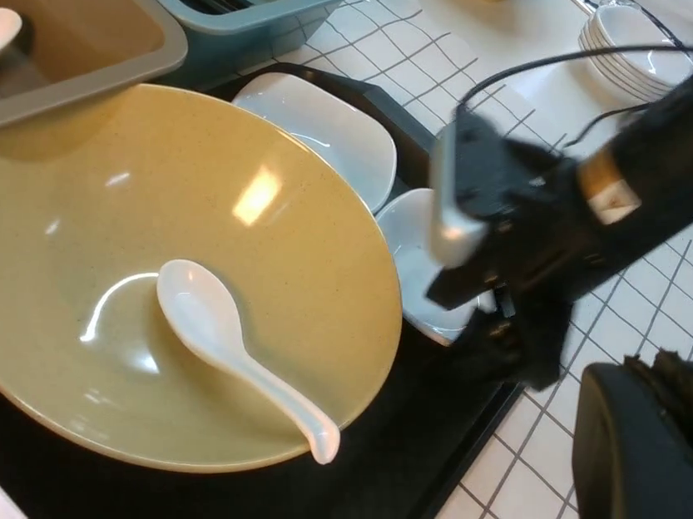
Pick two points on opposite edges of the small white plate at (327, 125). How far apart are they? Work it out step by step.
True size ≈ 12.6 cm
Edges: (259, 76), (393, 181)
Size in pixels = √((393 − 259)² + (181 − 76)²) = 170 px
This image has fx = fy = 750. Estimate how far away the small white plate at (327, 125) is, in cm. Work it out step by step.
Depth = focal length × true size ÷ size in pixels = 750 × 12.6 ÷ 170 = 55.6 cm
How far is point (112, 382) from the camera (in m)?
0.359
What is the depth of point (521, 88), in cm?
79.1
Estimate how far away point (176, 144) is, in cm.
42.6
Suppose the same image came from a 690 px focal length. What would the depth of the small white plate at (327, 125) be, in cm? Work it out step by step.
Depth = focal length × true size ÷ size in pixels = 690 × 12.6 ÷ 170 = 51.1 cm
